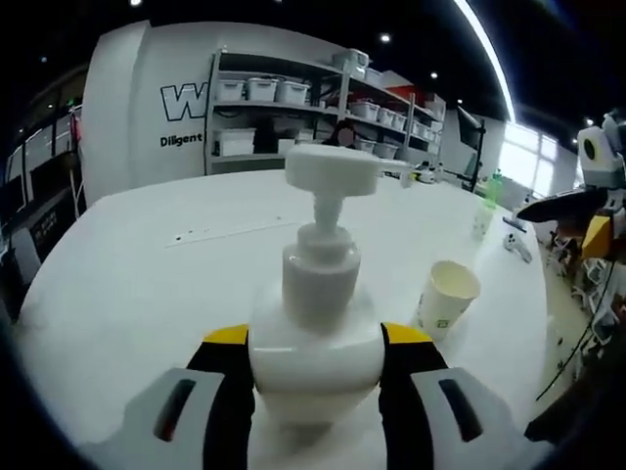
Operator: How far is the white pump bottle at (315, 323) from where the picture was taken in inches? Just the number.
Robot: 3.1
Operator: How far is the surface at (459, 163) from where the picture was taken in inches? Just the number.
Robot: 153.1
Operator: How far is the paper cup at (447, 298) from where the picture was taken in inches? Just the number.
Robot: 6.7
Operator: How far is the surface at (365, 348) from where the picture was taken in inches? Just the number.
Robot: 3.1
Operator: How far is the surface at (412, 331) from where the picture was taken in inches? Just the number.
Robot: 3.6
Operator: How far is the surface at (281, 318) from where the picture was taken in inches? Just the number.
Robot: 3.3
Operator: Farther one, the surface at (329, 274) or the surface at (160, 262)?
Robot: surface at (160, 262)
Operator: Estimate depth: the surface at (381, 340). Measure in inches. Just the number.
Robot: 3.3
